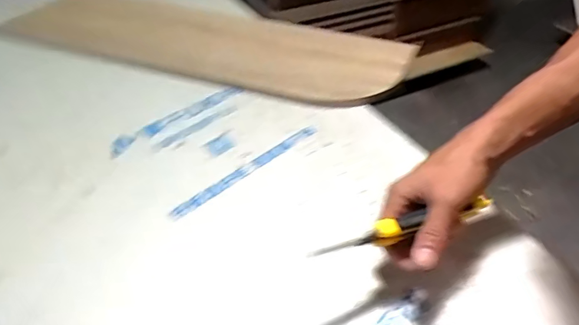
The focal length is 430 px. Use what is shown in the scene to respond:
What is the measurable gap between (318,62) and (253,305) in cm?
44.2

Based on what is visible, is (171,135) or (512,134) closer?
(512,134)

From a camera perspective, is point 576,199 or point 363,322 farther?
point 576,199

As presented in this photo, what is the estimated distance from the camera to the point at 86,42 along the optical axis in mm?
781

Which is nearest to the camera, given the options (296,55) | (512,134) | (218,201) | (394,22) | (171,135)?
(512,134)

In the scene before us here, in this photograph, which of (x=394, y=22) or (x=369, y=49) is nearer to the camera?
(x=369, y=49)

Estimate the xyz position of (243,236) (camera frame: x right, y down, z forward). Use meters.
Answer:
(-0.052, 0.084, 0.490)

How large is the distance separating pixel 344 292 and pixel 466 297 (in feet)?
0.373

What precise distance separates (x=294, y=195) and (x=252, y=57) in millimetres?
323

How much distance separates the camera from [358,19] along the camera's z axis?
1.934 meters

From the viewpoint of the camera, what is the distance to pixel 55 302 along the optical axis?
419 mm

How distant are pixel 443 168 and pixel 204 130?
0.356 metres

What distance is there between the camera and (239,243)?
483 mm

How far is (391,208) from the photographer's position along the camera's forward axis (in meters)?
0.387

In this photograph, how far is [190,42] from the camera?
0.791 m

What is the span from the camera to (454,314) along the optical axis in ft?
1.264

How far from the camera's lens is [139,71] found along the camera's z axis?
2.420 ft

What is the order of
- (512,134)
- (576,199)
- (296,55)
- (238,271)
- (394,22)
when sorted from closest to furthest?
(512,134) → (238,271) → (296,55) → (576,199) → (394,22)

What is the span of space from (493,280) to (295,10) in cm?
157.6

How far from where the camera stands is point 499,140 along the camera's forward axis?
37.5 centimetres

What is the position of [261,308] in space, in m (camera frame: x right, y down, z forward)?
(-0.027, 0.141, 0.417)

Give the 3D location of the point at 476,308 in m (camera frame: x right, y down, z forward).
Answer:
(0.172, 0.135, 0.389)

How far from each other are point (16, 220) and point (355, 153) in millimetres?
404
